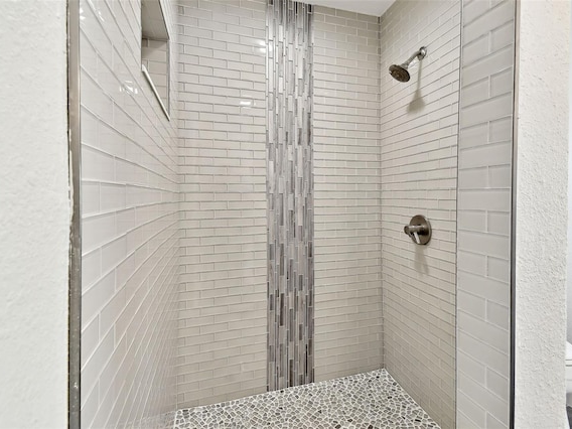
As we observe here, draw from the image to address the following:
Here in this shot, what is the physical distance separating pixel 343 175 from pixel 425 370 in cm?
113

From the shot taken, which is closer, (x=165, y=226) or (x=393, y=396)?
(x=165, y=226)

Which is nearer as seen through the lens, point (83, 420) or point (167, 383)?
point (83, 420)

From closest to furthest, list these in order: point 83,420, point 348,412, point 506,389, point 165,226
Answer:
point 83,420 < point 506,389 < point 165,226 < point 348,412

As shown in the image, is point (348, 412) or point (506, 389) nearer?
point (506, 389)

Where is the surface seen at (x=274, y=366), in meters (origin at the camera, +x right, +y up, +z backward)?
(-0.06, -0.86, -1.83)

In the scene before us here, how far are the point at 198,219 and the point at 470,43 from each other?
4.50 feet

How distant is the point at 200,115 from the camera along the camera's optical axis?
67.4 inches

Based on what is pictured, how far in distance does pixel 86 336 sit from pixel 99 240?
0.47ft

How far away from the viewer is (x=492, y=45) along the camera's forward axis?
0.85 m

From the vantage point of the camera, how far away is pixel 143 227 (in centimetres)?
87

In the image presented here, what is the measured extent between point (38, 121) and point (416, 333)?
183cm

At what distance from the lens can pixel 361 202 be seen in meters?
1.96

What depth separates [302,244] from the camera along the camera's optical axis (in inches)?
73.5

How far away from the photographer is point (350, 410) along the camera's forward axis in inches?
64.6

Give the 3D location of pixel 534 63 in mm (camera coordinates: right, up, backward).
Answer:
(641, 388, -818)

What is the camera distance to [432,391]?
1.60m

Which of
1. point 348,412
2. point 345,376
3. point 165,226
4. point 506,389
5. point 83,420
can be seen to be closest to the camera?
point 83,420

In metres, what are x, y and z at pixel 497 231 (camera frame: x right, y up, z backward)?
(0.56, -0.04, -0.84)

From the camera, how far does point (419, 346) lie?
169 centimetres

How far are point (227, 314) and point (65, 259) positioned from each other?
1.47 m

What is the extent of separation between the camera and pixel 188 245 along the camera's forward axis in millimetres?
1714

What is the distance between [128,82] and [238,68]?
45.7 inches
